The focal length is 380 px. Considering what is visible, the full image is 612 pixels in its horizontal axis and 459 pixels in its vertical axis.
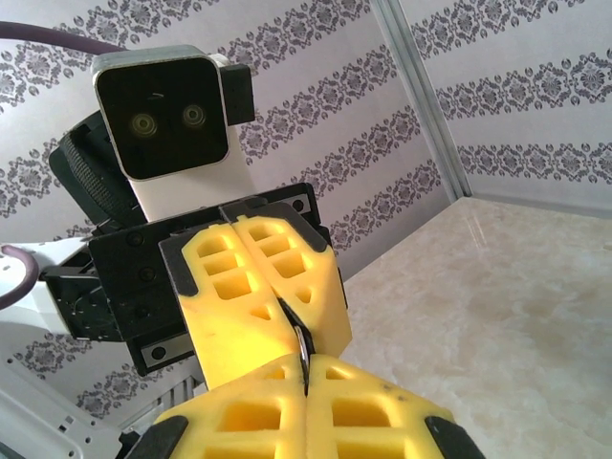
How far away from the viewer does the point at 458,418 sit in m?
0.419

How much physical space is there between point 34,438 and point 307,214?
39.5 cm

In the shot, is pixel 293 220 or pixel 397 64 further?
pixel 397 64

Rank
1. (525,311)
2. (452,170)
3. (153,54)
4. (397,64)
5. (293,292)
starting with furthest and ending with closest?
(452,170) → (397,64) → (525,311) → (153,54) → (293,292)

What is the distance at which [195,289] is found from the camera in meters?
0.112

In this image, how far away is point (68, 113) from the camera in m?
0.612

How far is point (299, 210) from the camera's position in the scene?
0.614ft

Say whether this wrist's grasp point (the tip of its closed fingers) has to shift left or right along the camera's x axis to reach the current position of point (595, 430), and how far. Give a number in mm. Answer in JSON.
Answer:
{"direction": "right", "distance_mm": 266}

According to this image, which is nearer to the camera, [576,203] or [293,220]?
[293,220]

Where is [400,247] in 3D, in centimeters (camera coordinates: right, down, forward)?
(19.9, 2.9, 79.9)

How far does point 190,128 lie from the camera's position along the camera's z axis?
0.151 metres

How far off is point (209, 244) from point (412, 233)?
73.5cm

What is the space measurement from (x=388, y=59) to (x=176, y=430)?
0.839 meters

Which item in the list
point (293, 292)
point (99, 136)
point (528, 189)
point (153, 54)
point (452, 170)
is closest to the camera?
point (293, 292)

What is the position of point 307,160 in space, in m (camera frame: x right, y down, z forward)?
(0.002, -0.149, 0.766)

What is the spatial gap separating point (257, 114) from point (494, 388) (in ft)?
1.917

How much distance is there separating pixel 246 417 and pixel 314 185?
723 mm

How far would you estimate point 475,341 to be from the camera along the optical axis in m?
0.495

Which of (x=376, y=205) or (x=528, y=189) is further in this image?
(x=376, y=205)

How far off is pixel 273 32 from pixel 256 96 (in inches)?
4.70

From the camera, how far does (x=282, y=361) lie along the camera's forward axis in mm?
86

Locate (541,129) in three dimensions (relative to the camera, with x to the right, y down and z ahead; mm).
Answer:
(393, -174, 622)

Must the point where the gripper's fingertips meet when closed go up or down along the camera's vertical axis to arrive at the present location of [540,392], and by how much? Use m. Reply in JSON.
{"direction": "down", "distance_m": 0.135}

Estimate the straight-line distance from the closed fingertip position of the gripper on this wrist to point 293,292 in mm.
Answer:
24

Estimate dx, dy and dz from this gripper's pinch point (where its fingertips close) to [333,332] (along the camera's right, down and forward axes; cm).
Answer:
(0.7, -0.7, 1.5)

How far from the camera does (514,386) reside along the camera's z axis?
1.367ft

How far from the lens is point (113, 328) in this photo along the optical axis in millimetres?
248
